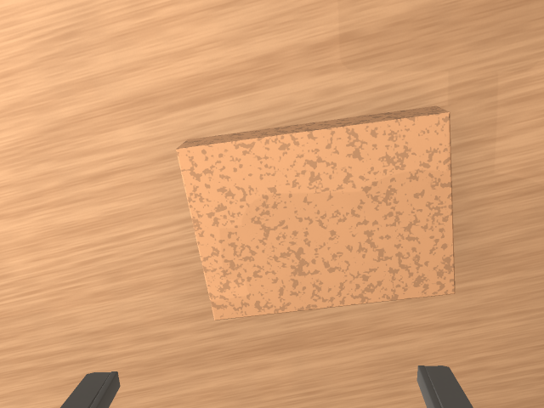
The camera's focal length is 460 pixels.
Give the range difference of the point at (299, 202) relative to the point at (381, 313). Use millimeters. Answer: -52 millimetres
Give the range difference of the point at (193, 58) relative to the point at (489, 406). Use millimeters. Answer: -66 millimetres
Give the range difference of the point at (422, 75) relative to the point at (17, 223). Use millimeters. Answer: -47 millimetres
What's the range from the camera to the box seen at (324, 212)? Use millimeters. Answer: 260 millimetres
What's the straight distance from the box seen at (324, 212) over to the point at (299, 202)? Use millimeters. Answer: 15 millimetres
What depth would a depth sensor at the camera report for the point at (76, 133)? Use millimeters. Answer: 284 millimetres
